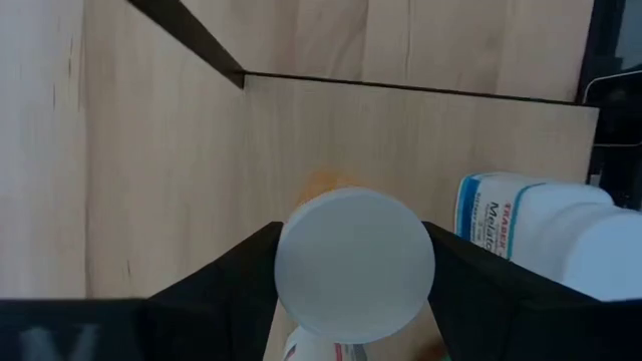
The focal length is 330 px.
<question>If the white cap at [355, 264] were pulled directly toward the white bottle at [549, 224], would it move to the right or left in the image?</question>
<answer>right</answer>
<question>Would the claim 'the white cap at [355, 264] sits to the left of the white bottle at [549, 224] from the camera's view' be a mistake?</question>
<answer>no</answer>
